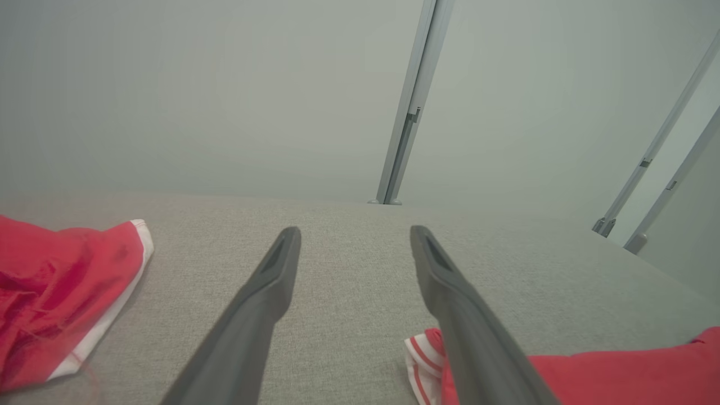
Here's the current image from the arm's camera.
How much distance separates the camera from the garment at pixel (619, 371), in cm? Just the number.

22.2

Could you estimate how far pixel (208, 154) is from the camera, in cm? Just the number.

61.8

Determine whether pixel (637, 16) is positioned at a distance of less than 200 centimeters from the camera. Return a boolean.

True

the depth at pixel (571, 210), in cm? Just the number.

105.2

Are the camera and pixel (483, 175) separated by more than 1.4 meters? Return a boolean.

False

